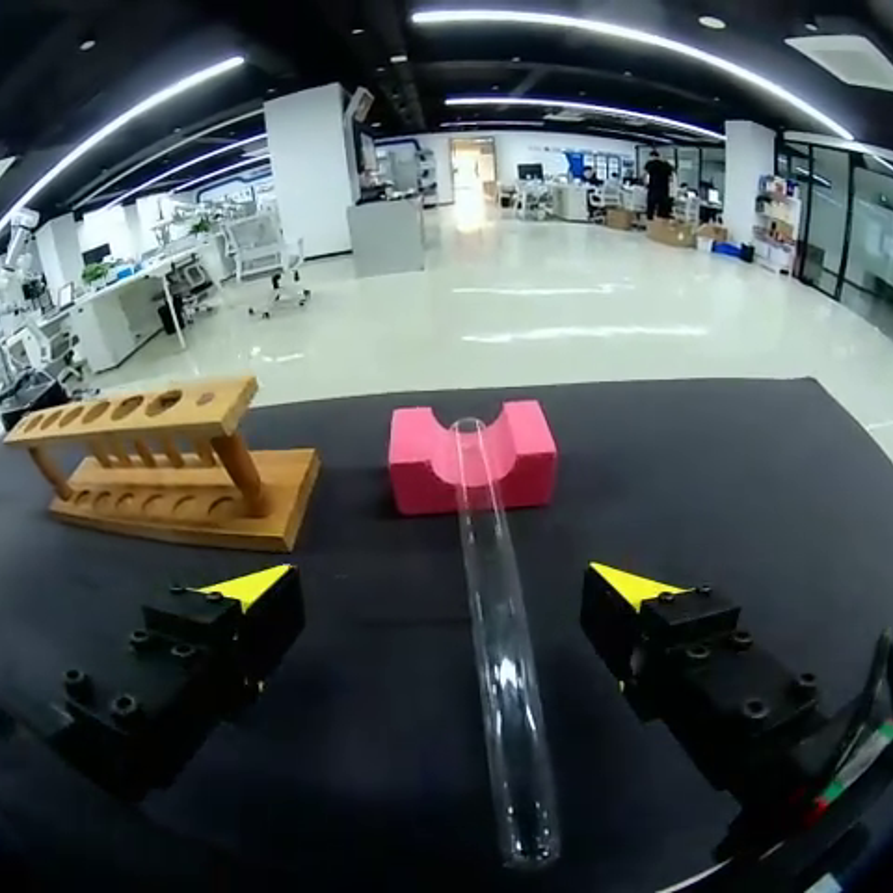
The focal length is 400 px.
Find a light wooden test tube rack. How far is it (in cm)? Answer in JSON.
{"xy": [209, 493], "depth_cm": 19.8}
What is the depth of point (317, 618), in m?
0.153
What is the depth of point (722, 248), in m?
4.229
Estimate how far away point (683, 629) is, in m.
0.062
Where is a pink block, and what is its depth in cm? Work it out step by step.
Position in the image: (519, 445)
Edges: (389, 462), (554, 452)
Size in pixels = √((554 − 389)² + (462 − 452)²) = 165 px
Actual size ≈ 7.7 cm
Distance from the camera = focal length × actual size ÷ size in pixels = 400 × 7.7 ÷ 165 = 18.7 cm
